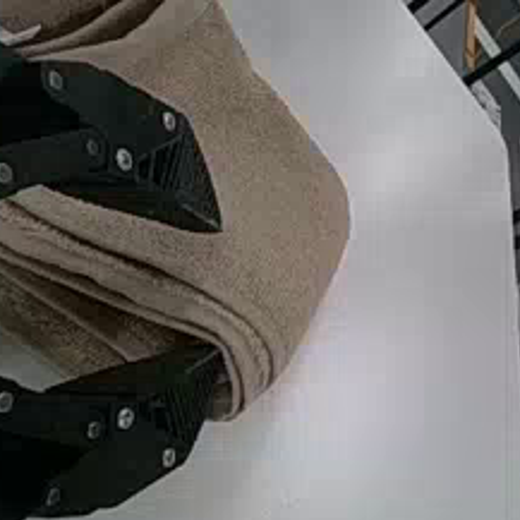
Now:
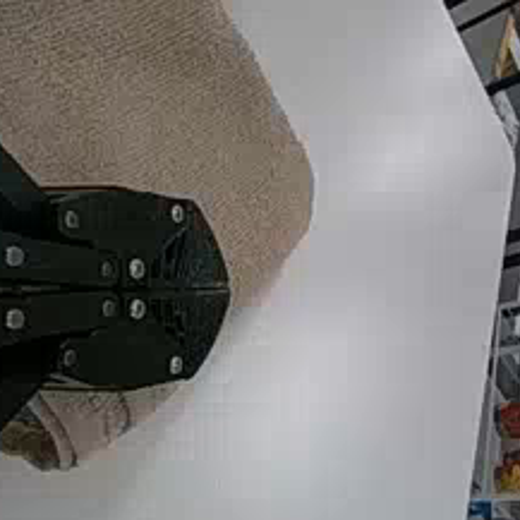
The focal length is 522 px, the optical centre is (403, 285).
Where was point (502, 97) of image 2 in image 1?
[479, 86]
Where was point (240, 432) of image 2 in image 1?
[332, 410]
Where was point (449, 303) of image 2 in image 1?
[474, 282]
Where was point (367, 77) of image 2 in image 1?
[364, 98]
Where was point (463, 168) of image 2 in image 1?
[462, 161]
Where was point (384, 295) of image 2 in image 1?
[419, 284]
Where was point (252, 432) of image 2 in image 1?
[341, 410]
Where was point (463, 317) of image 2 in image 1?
[489, 293]
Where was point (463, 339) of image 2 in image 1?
[493, 312]
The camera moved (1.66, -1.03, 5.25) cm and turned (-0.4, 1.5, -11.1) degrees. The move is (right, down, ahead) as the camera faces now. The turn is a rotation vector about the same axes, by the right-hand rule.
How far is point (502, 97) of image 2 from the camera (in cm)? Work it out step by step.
In image 1: (479, 86)
Lens distortion: small
With the camera's turn undone = (479, 86) rotated by (0.4, -1.5, 11.1) degrees = (502, 100)
Shift in y = 100 - 97 = 3 px, too small to triangulate
Depth: about 417.2 cm
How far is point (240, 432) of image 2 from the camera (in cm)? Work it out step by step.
In image 1: (332, 410)
Lens distortion: small
With the camera's turn undone = (332, 410) rotated by (0.4, -1.5, 11.1) degrees = (296, 389)
Shift in x = 296 - 240 = 56 px
Pixels from centre = 296 - 403 = -107 px
Depth = (focal length * move right - pixels from centre * move ahead) / shift = (522 * 1.66 - (-107) * 5.25) / 56 = (866.52 - (-561.75)) / 56 = 1428.27 / 56 = 25.5 cm
